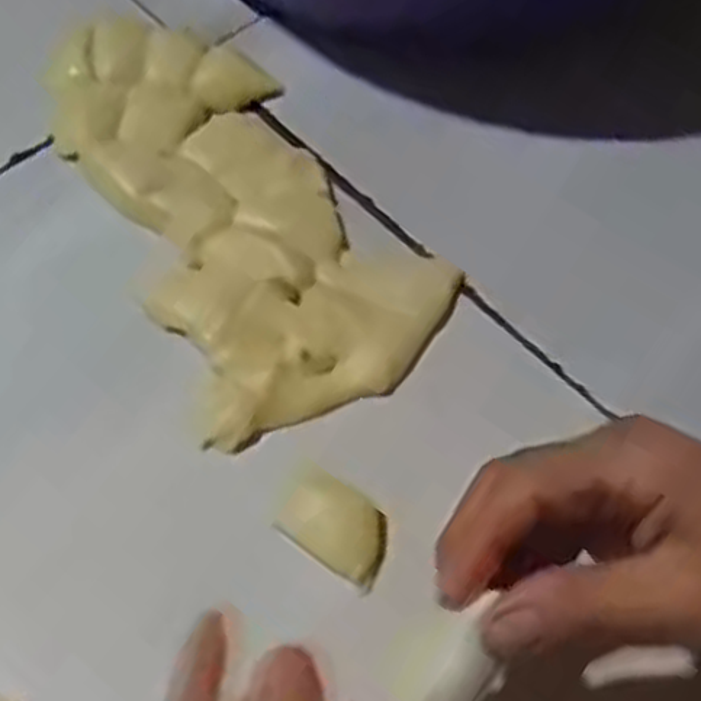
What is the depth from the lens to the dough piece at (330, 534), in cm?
41.2
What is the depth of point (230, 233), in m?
0.493
